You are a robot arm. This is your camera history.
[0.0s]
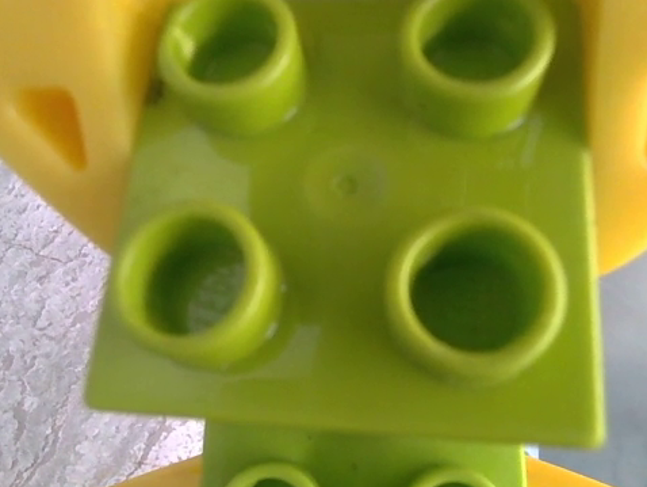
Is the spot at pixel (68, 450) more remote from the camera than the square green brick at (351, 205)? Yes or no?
Yes.
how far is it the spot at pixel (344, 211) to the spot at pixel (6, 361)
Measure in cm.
Around 19.4 centimeters.
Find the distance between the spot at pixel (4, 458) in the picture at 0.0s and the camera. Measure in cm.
Around 17.6 centimeters.
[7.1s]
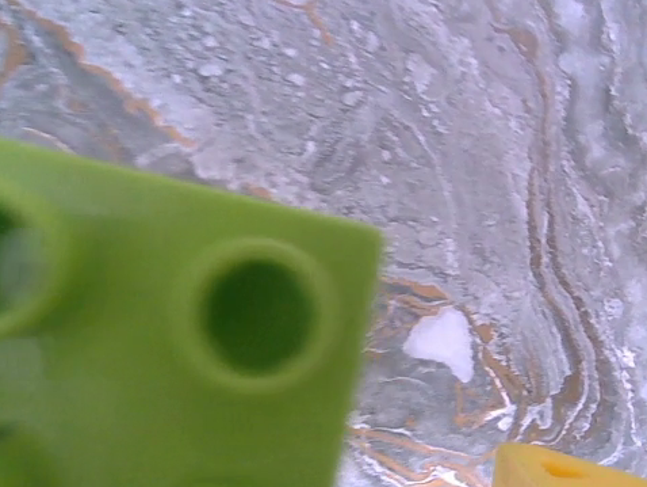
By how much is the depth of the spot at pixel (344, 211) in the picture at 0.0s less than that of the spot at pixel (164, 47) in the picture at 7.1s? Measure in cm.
11.0 centimeters.
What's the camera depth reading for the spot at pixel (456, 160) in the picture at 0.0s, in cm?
Around 3.4 centimeters.
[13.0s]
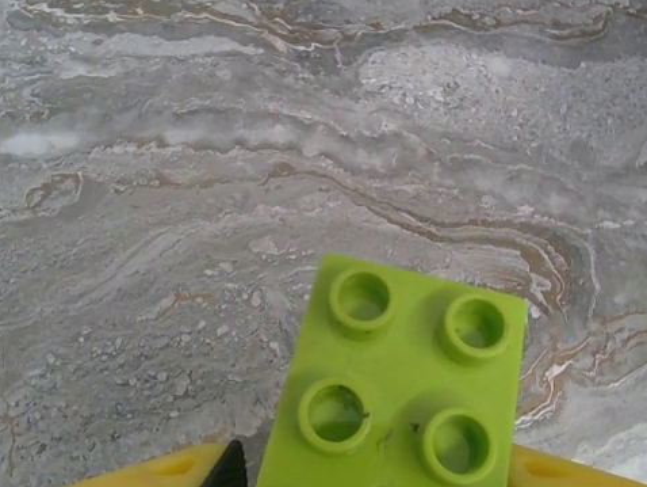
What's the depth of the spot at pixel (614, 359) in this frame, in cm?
Around 18.0 centimeters.
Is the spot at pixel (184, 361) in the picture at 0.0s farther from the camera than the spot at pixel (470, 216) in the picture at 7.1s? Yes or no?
No.
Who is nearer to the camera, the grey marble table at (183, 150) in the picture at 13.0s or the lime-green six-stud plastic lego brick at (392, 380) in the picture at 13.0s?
The lime-green six-stud plastic lego brick.
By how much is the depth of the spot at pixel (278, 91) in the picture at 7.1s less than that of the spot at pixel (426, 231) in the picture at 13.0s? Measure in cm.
5.6 centimeters.
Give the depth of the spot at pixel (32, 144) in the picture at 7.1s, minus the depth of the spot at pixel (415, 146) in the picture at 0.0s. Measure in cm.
10.4 centimeters.
